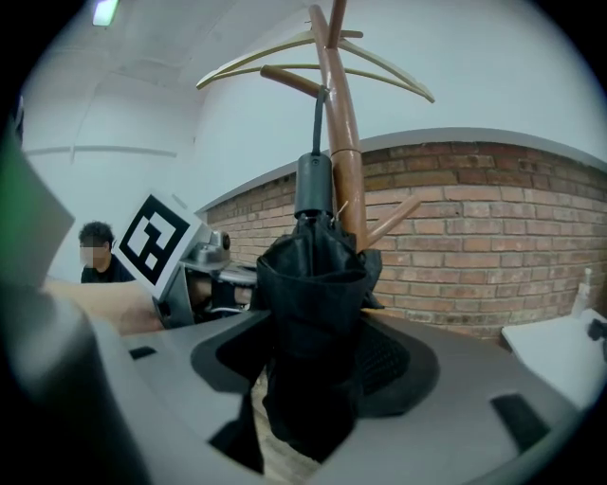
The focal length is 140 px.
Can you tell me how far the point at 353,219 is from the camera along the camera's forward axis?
0.131 meters

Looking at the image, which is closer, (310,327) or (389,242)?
(310,327)

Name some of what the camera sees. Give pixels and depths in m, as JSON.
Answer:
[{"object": "umbrella", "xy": [313, 283], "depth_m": 0.074}]

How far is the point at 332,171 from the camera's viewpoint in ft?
0.452

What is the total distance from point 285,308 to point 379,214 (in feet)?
1.751

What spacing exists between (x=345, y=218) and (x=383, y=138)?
16.91 inches

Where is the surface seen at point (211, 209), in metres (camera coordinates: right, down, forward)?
(-0.990, -0.337, 1.324)

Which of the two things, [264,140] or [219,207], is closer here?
[264,140]

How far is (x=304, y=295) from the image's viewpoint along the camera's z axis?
7.5 centimetres

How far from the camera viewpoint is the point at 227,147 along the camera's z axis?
81.8 cm

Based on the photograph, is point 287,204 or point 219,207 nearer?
point 287,204

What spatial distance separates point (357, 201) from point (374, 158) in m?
0.505

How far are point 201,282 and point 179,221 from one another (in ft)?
0.160

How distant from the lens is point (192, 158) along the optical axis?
1305mm

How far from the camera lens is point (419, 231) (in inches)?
16.94

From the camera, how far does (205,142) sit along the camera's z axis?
42.00 inches

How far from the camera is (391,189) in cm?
46.9

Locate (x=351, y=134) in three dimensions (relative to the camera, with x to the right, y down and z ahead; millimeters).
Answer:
(49, -116, 130)
